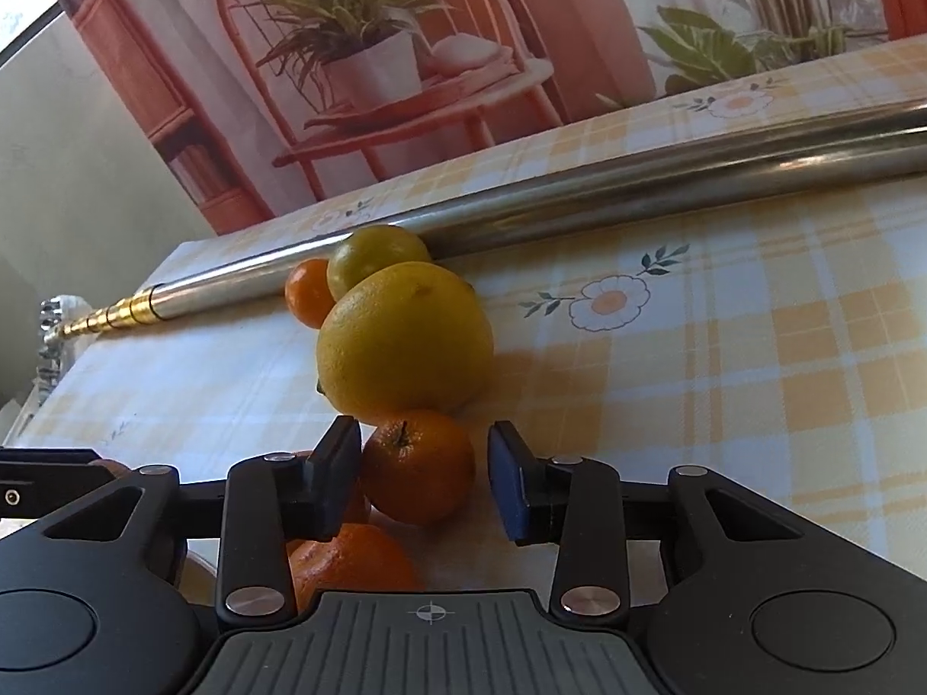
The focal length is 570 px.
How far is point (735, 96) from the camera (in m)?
0.280
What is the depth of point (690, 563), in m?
0.066
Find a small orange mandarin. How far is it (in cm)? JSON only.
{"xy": [418, 466], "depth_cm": 14.1}
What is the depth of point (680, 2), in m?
0.493
